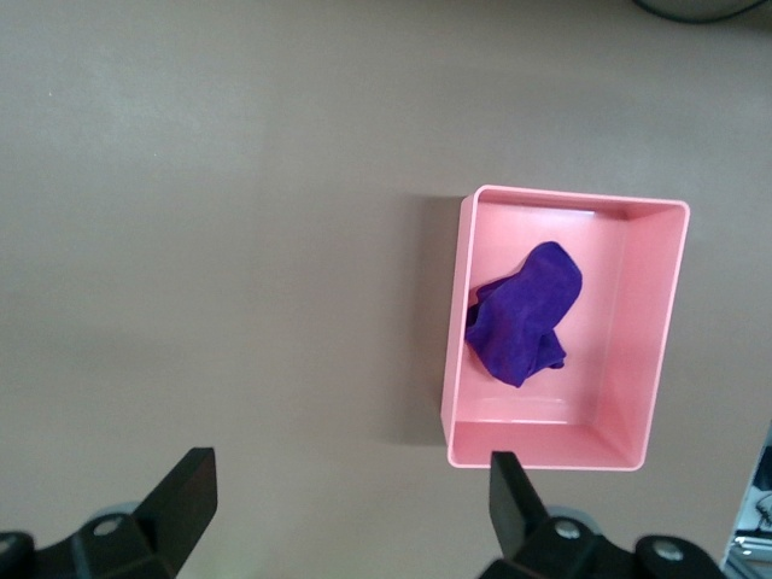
Does the cloth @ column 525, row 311 appear on the right-hand side relative to the gripper? Yes or no?
Answer: Yes.
How far from the camera would you say the cloth is? Measure in inches.
Answer: The distance from the camera to the cloth is 22.6in.
